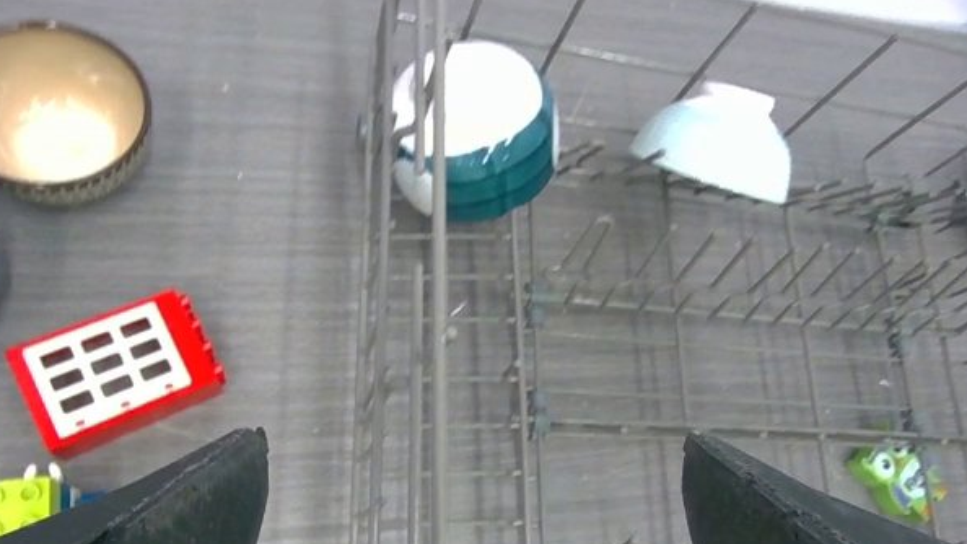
the beige bowl at (41, 93) left or right of hand:
left
the red block at (118, 370) along-axis offset from the jaw tips:
17 centimetres
tool tip to the yellow block at (17, 500):
29 centimetres
fingertips to the beige bowl at (41, 93) along approach axis:
33 centimetres
L/R of the red block at (118, 370) w.r.t. gripper:
left
